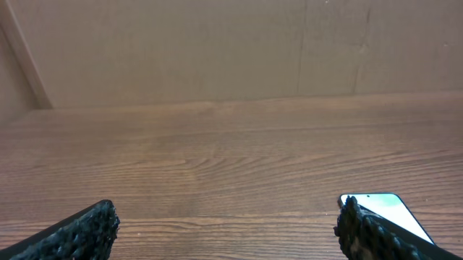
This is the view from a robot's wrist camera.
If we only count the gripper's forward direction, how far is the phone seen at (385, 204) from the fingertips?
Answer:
Approx. 14.9 centimetres
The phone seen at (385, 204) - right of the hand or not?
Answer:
Yes
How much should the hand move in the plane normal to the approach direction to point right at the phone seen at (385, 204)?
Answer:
Right by 19.0 centimetres, down by 13.7 centimetres
